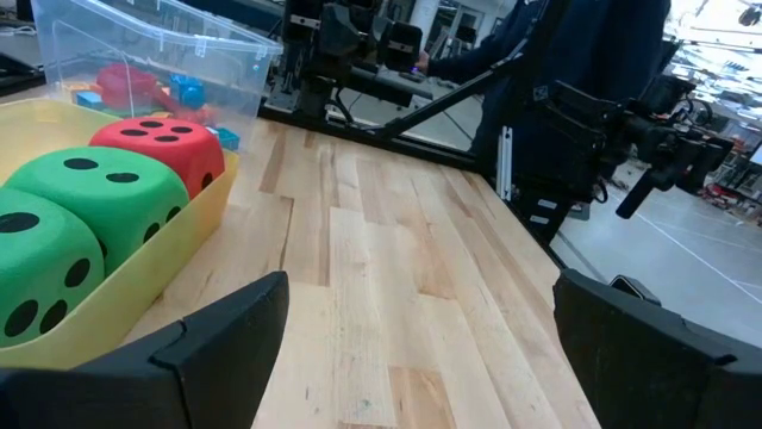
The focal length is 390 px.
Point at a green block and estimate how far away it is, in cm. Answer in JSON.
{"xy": [114, 186], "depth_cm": 23.2}
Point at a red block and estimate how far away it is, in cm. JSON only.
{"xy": [173, 141], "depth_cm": 29.8}
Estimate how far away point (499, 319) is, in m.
0.380
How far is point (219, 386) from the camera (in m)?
0.072
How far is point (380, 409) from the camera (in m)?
0.254
